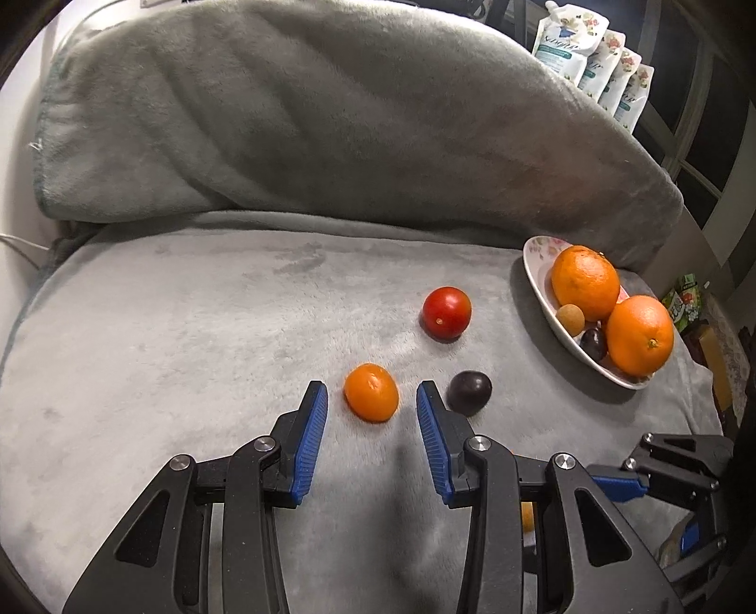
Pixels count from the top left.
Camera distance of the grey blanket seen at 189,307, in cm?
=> I'd estimate 15.3 cm.
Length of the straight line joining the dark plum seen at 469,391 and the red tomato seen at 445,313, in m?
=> About 0.048 m.
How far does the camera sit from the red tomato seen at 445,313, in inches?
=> Depth: 6.5 in.
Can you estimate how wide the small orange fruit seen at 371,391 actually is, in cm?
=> I'd estimate 2.5 cm.
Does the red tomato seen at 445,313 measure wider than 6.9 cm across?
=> No.
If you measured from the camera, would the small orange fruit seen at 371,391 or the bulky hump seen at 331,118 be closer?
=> The closer one is the small orange fruit.
